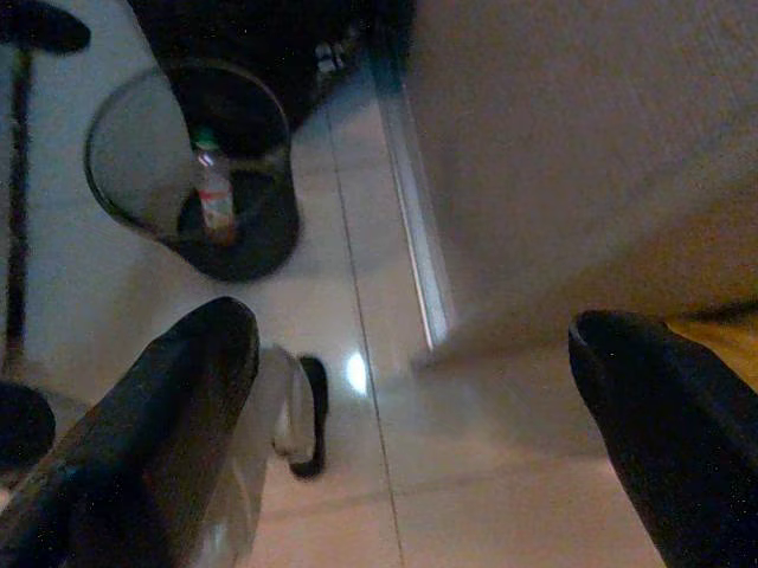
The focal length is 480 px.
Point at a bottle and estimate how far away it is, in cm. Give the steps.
Pixel: (214, 184)
Edge pixels: (197, 189), (230, 185)
Span in the image = √((230 − 197)² + (189 − 185)²) = 33 px
Actual span ≈ 4.8 cm
Distance = focal length × actual span / span in the image = 480 × 4.8 / 33 = 69.8 cm
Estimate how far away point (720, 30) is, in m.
0.223
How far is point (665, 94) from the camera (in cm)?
26.2
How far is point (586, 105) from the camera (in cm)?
33.2
